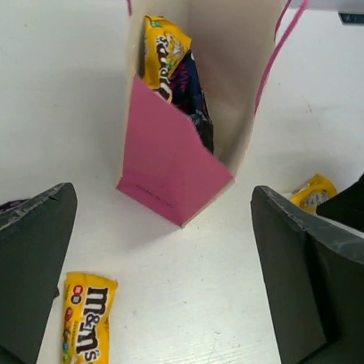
Q: What's the along-axis gap between the gripper tips and the yellow candy packet at (164,52)? Tell me briefly.
A: Looks like 21.8 centimeters.
Q: What's the along-axis gap between the gripper tips and the dark purple-blue crinkly packet at (192,96)? Tell me briefly.
A: Looks like 20.6 centimeters.
Q: how much left or right till im lined up with the dark purple-blue crinkly packet at (192,96)
Answer in a sentence.
A: It's 2.3 centimeters right.
